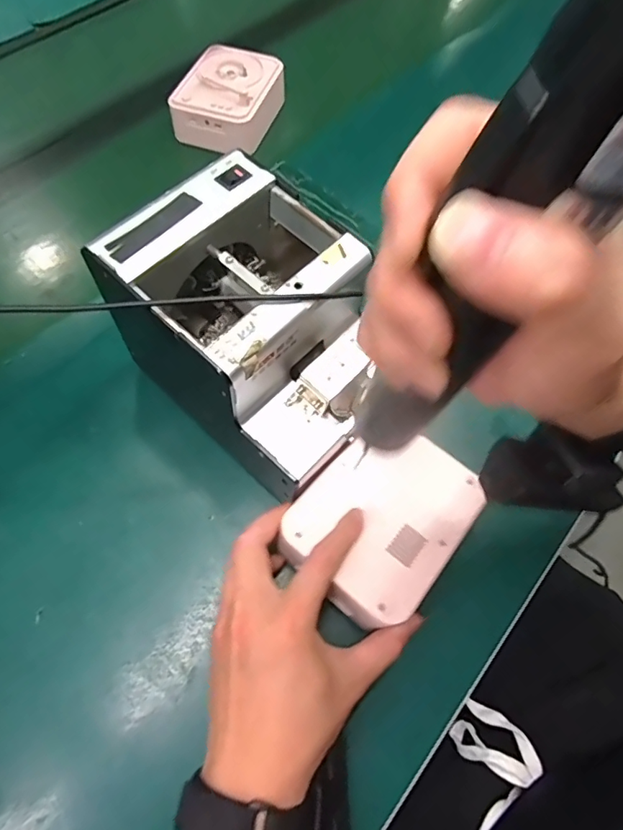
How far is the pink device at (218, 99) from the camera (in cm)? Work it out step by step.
Edges: (167, 101), (284, 100)
True span ≈ 13.4 cm
Apparent span = √((284 - 167)² + (101 - 100)²) = 117 px
Focal length ≈ 490 px
Distance from the camera = focal length × true span / apparent span = 490 × 13.4 / 117 = 56.1 cm
